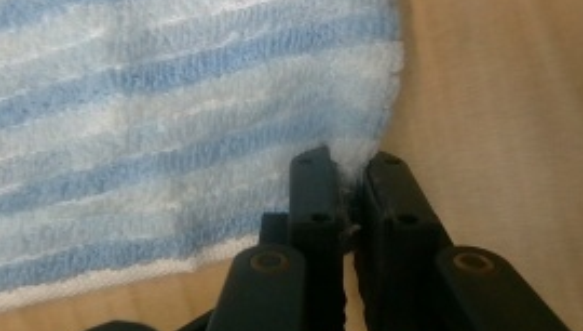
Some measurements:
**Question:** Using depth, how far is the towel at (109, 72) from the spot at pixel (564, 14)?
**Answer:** 98 mm.

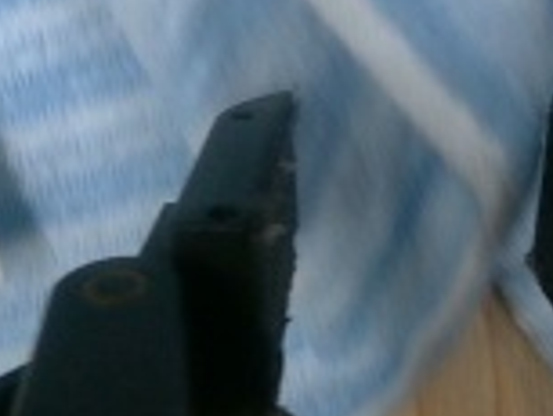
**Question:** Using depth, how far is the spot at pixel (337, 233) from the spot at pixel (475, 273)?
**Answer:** 22 mm.

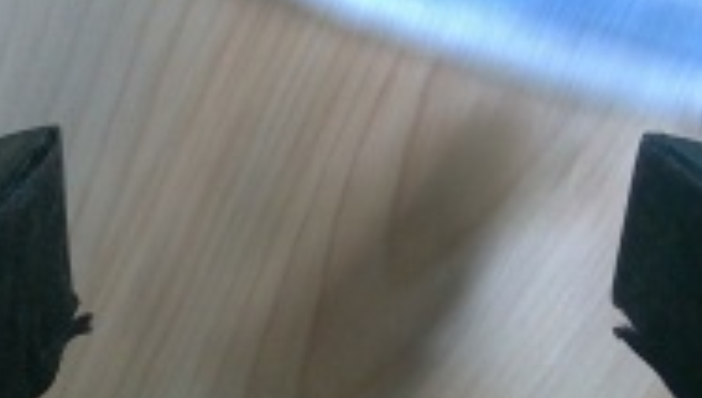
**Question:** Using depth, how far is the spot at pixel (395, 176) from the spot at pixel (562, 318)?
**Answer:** 38 mm.

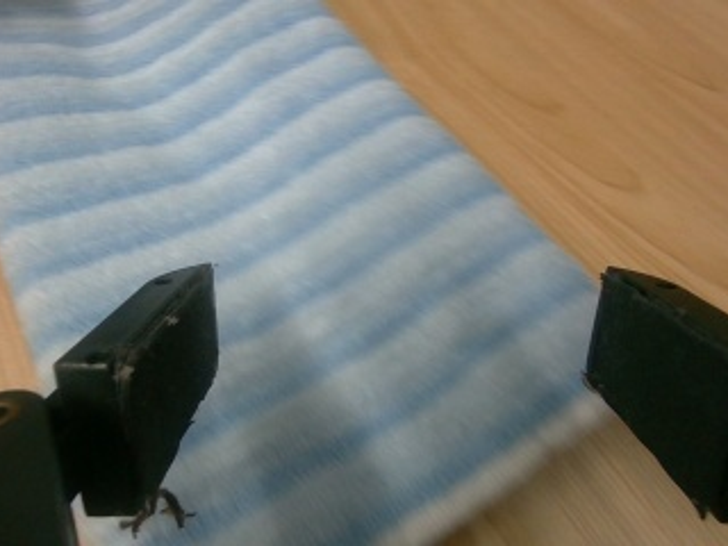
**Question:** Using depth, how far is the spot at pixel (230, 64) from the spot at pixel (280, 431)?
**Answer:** 135 mm.

